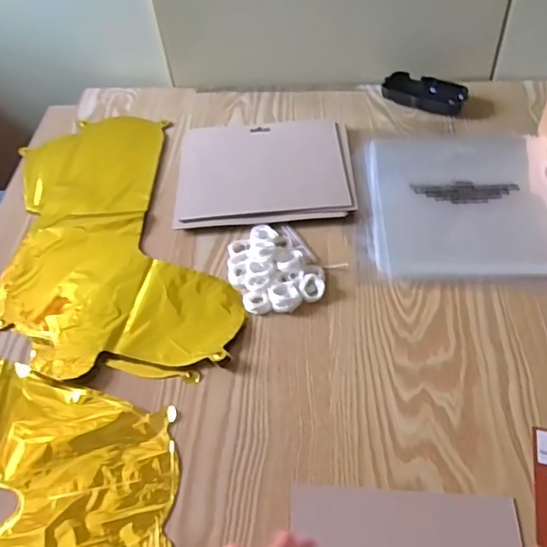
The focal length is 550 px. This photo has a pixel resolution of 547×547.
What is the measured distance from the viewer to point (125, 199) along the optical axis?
0.67 metres

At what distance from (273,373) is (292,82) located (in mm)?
492

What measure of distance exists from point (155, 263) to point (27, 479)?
0.800 ft

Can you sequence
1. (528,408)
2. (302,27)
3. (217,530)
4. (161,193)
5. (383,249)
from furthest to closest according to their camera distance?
1. (302,27)
2. (161,193)
3. (383,249)
4. (528,408)
5. (217,530)

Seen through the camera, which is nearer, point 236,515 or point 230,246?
point 236,515

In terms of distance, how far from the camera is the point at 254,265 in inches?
22.00

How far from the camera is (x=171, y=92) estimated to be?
819 mm

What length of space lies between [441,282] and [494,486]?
203 mm

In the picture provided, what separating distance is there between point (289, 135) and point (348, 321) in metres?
0.29

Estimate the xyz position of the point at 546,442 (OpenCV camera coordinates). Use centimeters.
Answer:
(21.8, 13.5, 43.7)

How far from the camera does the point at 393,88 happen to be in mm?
753

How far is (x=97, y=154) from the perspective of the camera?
2.392ft

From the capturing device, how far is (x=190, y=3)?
0.75m

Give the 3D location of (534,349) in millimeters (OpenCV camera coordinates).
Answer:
(237, 69, 496)

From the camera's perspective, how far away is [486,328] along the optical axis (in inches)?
20.17

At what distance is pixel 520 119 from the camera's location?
0.72 meters

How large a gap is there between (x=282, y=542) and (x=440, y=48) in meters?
0.68

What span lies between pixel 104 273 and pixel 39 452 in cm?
19.6

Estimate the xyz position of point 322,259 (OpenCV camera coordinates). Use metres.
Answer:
(0.052, -0.015, 0.583)

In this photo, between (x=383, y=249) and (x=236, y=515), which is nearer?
(x=236, y=515)

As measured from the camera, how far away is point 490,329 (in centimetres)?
51.1

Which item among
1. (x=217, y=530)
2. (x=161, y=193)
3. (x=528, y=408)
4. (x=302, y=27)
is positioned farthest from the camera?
(x=302, y=27)

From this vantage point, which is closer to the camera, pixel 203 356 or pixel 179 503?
pixel 179 503
